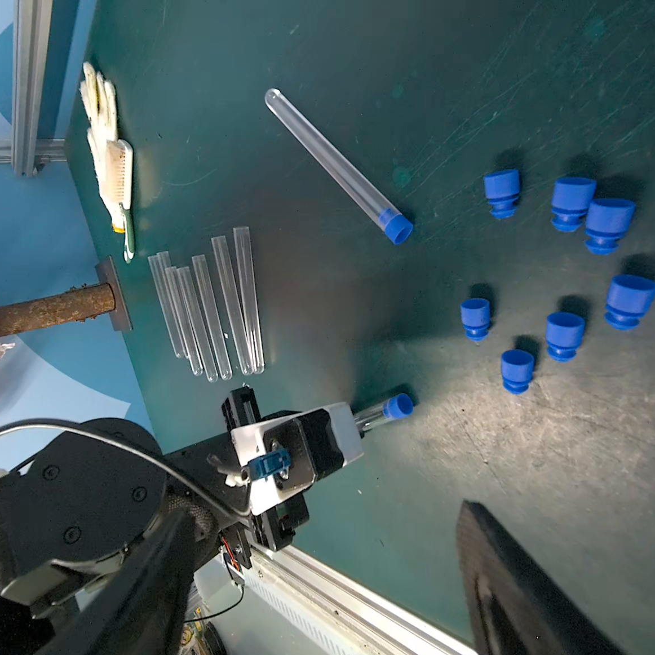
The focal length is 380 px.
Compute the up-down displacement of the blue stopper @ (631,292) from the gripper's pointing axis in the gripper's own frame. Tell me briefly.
Looks like 1.0 in up.
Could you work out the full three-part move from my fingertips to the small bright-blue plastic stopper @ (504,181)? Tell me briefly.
Should be 3.5 in right, 2.4 in up and 5.1 in forward.
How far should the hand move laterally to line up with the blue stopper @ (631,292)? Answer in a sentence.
It's 5.1 in right.
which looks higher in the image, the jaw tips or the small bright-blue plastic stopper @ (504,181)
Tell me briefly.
The small bright-blue plastic stopper @ (504,181) is higher in the image.
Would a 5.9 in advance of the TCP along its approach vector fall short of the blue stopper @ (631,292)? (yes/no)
no
